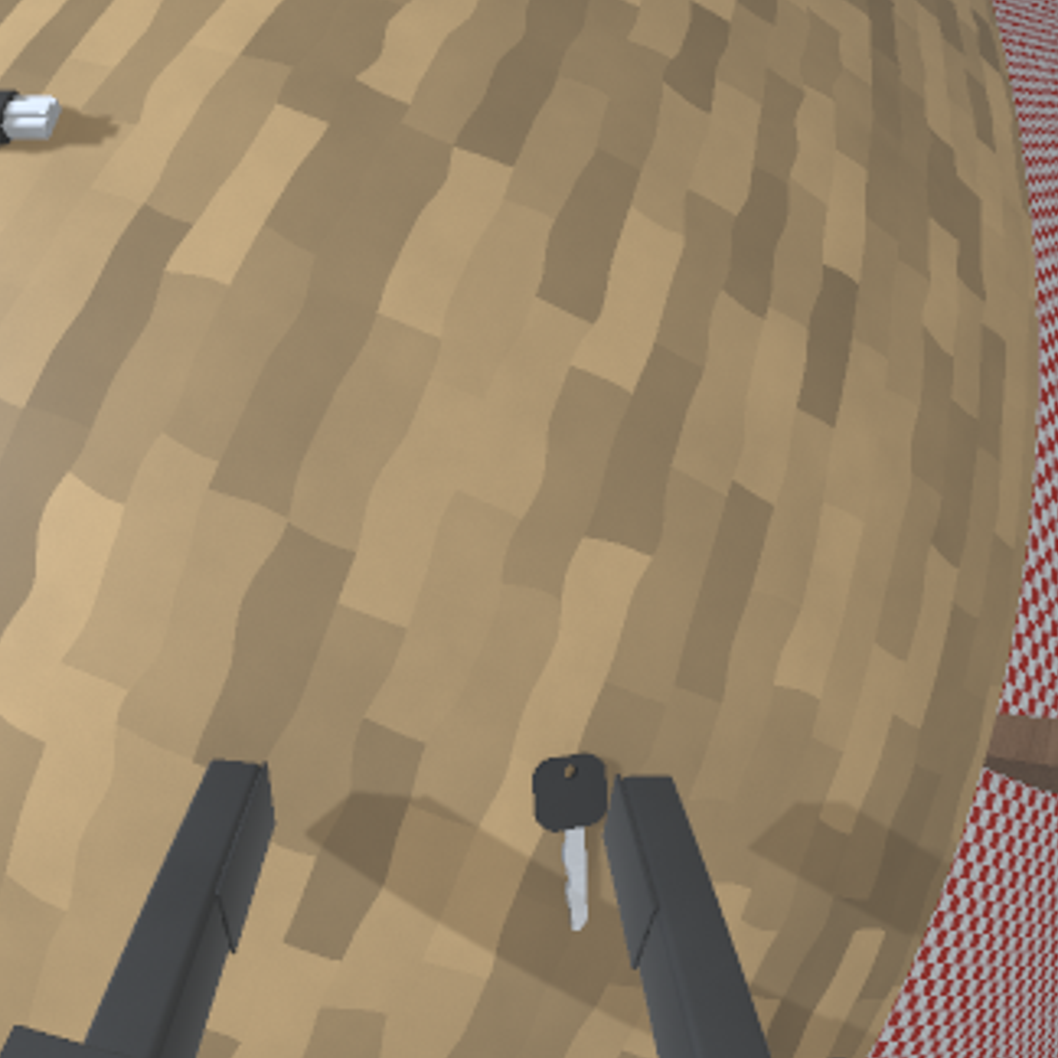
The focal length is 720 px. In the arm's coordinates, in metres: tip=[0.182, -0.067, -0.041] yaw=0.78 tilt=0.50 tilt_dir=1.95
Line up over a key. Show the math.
Key: pixel (573, 814)
Spot straight below the gripper: (420, 779)
Offset right in the image ≈ 0.042 m
Offset up in the image ≈ -0.010 m
Image right, in the arm's axes = (cos(yaw), sin(yaw)) = (cos(0.78), sin(0.78)) = (0.711, 0.703)
Image up, in the arm's axes = (-sin(yaw), cos(yaw)) = (-0.703, 0.711)
Move = offset right × image right + offset up × image up = 0.042 × (0.711, 0.703) + (-0.010) × (-0.703, 0.711) = (0.037, 0.022) m
New position = tip + move = (0.182, -0.067) + (0.037, 0.022) = (0.219, -0.045) m
Distance to move = √(0.037² + 0.022²) = 0.043 m
Lined up before the move (within 0.02 m)? 0.043 ≥ 0.02, so no
